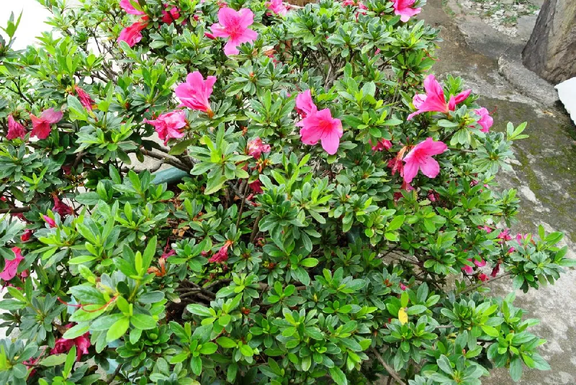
[request] I'd like the real length of the pink flower near 318,125, please.
A: 0.179 metres B: 0.085 metres C: 0.040 metres
[reply] B
[request] How far away does the pink flower near 318,125 sit from the point where this was shot?
A: 0.370 metres B: 0.636 metres
[reply] B
